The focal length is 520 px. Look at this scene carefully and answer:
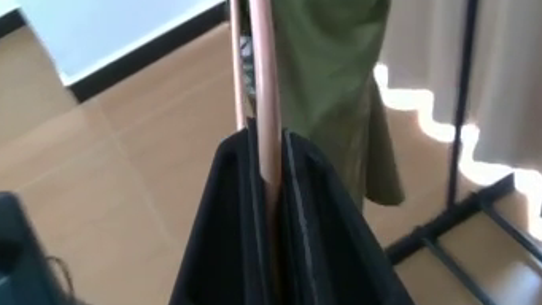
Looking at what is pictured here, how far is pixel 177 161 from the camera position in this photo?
1533 millimetres

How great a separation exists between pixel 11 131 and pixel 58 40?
0.414 metres

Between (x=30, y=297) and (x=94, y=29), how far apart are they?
1447 mm

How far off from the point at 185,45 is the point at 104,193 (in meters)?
0.655

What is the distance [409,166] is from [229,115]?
1.859 feet

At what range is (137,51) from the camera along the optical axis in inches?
72.26

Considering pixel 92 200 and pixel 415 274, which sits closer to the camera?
pixel 415 274

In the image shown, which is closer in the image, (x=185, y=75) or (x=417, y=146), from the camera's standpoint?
(x=417, y=146)

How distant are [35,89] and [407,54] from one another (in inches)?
57.12

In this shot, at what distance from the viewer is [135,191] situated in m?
1.495

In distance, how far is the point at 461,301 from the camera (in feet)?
3.563

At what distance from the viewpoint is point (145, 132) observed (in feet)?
5.397

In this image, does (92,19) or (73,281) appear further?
(92,19)

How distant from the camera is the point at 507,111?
1.008 m

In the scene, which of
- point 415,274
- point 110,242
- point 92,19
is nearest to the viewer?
point 415,274

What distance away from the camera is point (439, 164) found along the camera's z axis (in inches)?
51.20

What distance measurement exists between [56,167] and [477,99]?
127.1cm

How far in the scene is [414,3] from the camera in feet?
3.440

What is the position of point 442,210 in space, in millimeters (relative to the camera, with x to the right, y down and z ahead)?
(395, 136, 1221)

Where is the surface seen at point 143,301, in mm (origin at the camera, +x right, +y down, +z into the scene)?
(-321, 375, 1261)

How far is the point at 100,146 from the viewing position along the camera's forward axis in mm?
1655

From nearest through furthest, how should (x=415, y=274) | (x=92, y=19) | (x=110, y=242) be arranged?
1. (x=415, y=274)
2. (x=110, y=242)
3. (x=92, y=19)

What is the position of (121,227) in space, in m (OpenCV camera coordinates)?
(-0.425, 0.215, 1.426)
